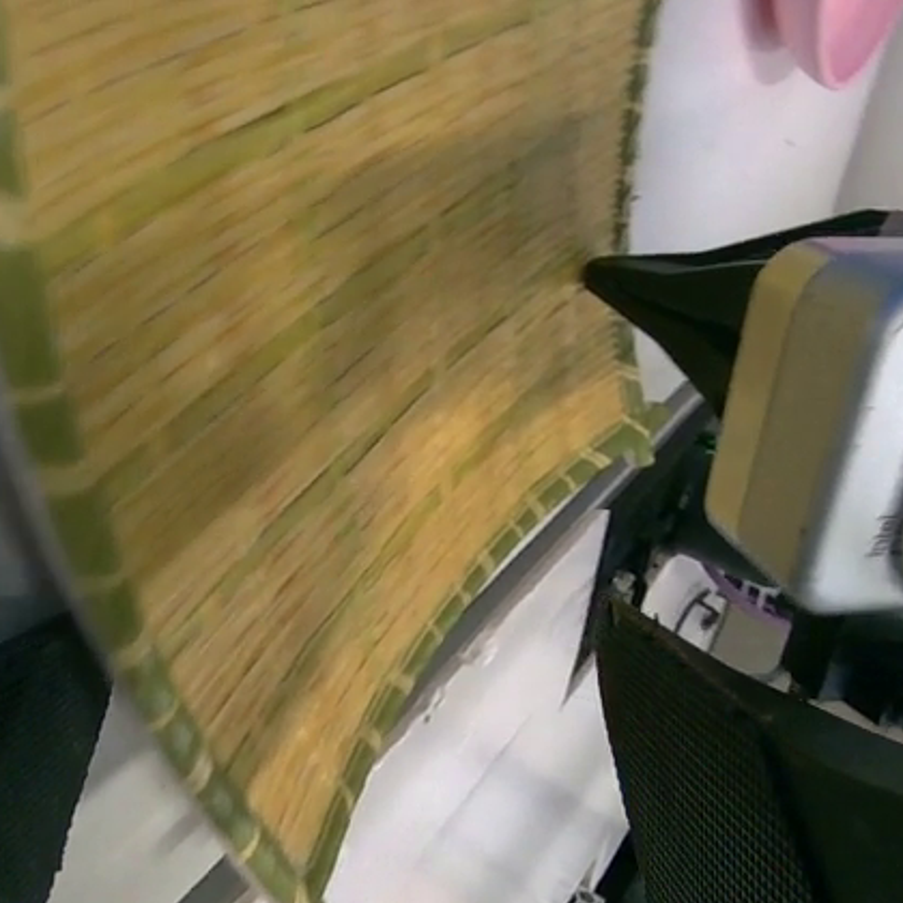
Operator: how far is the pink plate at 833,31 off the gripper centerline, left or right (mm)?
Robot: 178 millimetres to the right, approximately.
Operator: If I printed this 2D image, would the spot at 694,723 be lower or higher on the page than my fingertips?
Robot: The spot at 694,723 is lower in the 2D image.
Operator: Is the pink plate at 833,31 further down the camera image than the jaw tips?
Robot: No.
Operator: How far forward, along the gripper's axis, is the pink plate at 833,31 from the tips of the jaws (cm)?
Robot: Around 26.9 centimetres to go.
